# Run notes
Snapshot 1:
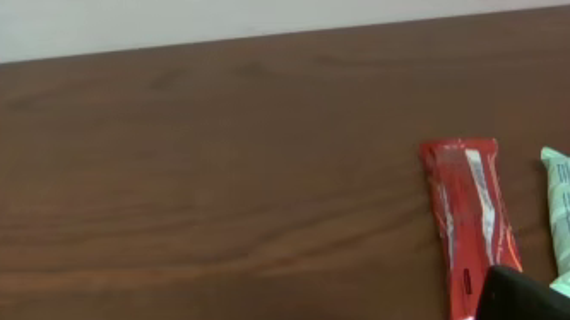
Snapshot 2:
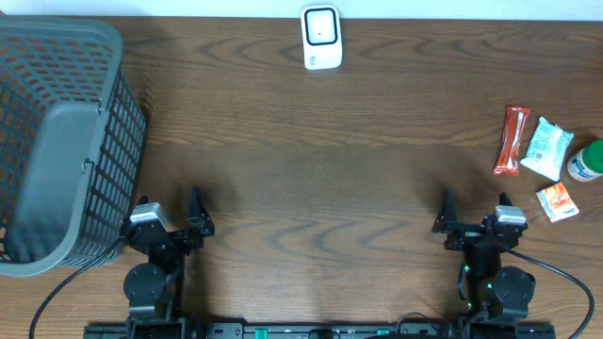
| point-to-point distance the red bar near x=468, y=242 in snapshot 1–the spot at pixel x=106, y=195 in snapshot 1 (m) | 0.233 |
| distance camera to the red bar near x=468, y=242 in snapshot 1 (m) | 0.332 |
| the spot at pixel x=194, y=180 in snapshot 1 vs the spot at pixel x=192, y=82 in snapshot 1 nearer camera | spot at pixel x=194, y=180 in snapshot 1 |
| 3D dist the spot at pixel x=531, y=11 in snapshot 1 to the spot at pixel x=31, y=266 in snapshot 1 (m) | 0.612 |
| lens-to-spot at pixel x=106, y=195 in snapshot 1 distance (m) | 0.386 |
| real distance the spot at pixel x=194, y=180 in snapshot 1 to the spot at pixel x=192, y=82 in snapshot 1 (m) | 0.160 |
